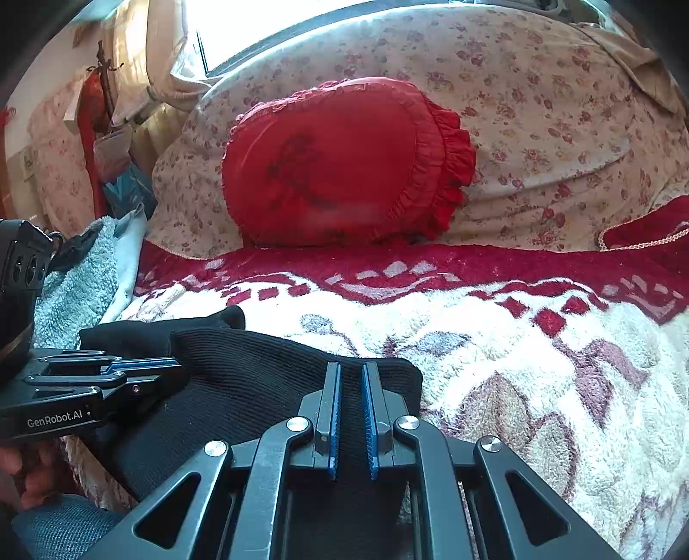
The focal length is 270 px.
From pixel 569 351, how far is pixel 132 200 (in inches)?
49.45

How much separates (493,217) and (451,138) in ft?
0.436

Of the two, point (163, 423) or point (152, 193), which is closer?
point (163, 423)

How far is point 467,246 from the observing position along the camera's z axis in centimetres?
25.8

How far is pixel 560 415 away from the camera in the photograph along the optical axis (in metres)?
0.090

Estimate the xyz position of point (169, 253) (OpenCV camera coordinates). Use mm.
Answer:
(-404, -120, 498)

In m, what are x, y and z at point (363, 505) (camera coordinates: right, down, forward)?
(0.006, 0.072, 0.076)

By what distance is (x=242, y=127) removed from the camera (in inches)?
14.11

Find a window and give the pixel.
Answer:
(267, 21)

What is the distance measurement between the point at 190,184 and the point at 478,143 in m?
0.706

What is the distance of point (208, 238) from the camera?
0.572 metres

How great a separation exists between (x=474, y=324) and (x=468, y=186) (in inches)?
10.09

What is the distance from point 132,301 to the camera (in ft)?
1.293

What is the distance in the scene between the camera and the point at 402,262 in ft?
0.817

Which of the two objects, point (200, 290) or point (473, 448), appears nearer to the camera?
point (473, 448)

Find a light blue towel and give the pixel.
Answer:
(82, 280)

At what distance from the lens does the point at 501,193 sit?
320mm

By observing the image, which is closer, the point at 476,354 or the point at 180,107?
the point at 476,354

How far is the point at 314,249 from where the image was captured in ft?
1.120
